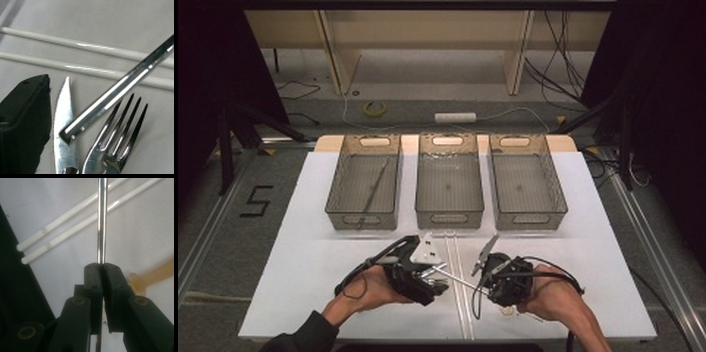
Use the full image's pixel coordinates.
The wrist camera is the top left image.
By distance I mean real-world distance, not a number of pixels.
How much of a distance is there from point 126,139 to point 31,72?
3.37 inches

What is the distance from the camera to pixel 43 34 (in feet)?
0.67

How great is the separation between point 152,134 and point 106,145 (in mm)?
31

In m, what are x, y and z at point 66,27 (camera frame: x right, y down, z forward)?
(-0.016, -0.047, 0.202)

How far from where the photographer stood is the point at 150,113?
17.1cm

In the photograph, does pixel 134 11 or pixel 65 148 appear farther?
pixel 134 11

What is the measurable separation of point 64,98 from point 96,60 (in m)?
0.04

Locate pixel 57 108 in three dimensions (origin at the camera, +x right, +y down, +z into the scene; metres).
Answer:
(-0.020, 0.014, 0.175)

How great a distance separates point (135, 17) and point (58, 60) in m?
0.07

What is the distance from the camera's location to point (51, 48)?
0.20m

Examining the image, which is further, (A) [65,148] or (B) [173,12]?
(B) [173,12]

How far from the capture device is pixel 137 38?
190 millimetres

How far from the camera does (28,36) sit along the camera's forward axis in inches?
8.03

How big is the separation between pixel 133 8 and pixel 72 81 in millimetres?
76

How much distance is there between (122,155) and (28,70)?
93mm

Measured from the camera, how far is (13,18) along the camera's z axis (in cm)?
21.3

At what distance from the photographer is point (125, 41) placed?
0.19m

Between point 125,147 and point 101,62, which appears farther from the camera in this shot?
point 101,62

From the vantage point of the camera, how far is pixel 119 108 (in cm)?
17.5

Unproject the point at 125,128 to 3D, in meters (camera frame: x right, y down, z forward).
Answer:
(0.026, 0.027, 0.169)

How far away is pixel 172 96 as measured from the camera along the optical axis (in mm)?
172
